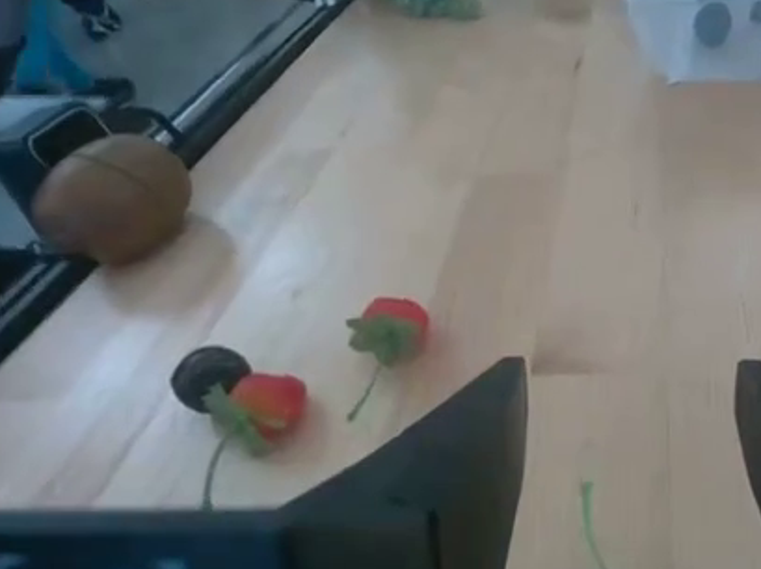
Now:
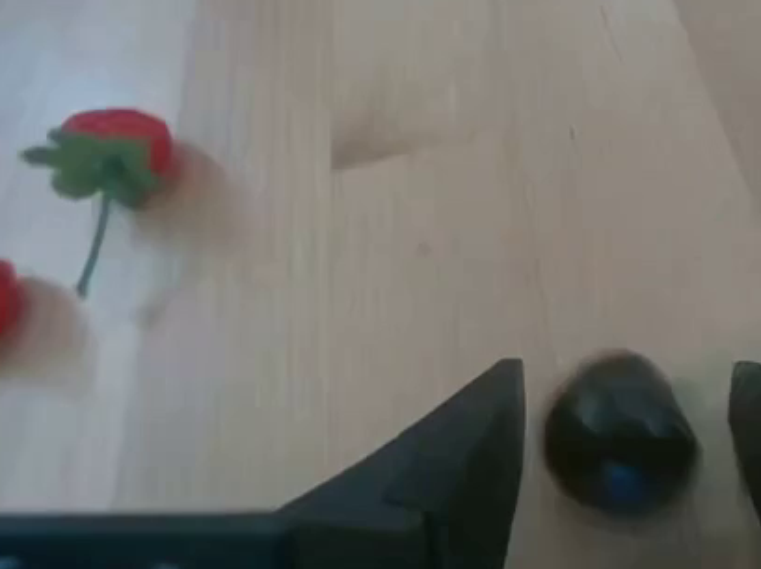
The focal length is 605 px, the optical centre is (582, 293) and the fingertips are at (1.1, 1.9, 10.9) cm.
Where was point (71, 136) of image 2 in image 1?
[378, 314]
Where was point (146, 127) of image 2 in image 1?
[418, 315]
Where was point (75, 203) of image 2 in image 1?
[356, 354]
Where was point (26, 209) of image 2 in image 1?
[317, 349]
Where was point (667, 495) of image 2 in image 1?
out of view
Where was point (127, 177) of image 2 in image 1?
[393, 343]
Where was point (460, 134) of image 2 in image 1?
[627, 369]
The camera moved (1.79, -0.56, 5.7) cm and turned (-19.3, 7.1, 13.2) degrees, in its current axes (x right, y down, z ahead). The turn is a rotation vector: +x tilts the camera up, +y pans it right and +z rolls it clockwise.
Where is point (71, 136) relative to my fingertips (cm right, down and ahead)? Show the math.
Match in image 1: (378, 314)
Lens distortion: small
With the camera's turn undone = (378, 314) rotated by (19.3, -7.1, -13.2) degrees = (268, 163)
Disparity in x = 268 − 71 = 197 px
Pixels from centre = 268 − 582 = -314 px
Depth = (focal length × move right − pixels from centre × move ahead) ÷ disparity = (605 × 1.79 − (-314) × 5.7) ÷ 197 = (1082.95 − (-1789.8)) ÷ 197 = 2872.75 ÷ 197 = 14.6 cm
Right of the camera ≈ -12.5 cm
Down from the camera ≈ -3.8 cm
From the fingertips = (right, down, depth) − fingertips = (-12.5, -3.8, 14.6) − (1.1, 1.9, 10.9) = (-13.6, -5.7, 3.7) cm
Between the fingers? no
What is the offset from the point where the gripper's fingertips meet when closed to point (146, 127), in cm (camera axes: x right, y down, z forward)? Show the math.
Match in image 1: (418, 315)
Lens distortion: small
With the camera's turn undone = (418, 315) rotated by (19.3, -7.1, -13.2) degrees = (312, 154)
Disparity in x = 312 − 146 = 166 px
Pixels from centre = 312 − 582 = -270 px
Depth = (focal length × move right − pixels from centre × move ahead) ÷ disparity = (605 × 1.79 − (-270) × 5.7) ÷ 166 = (1082.95 − (-1539)) ÷ 166 = 2621.95 ÷ 166 = 15.8 cm
Right of the camera ≈ -11.6 cm
Down from the camera ≈ -4.4 cm
From the fingertips = (right, down, depth) − fingertips = (-11.6, -4.4, 15.8) − (1.1, 1.9, 10.9) = (-12.7, -6.3, 4.9) cm
Between the fingers? no
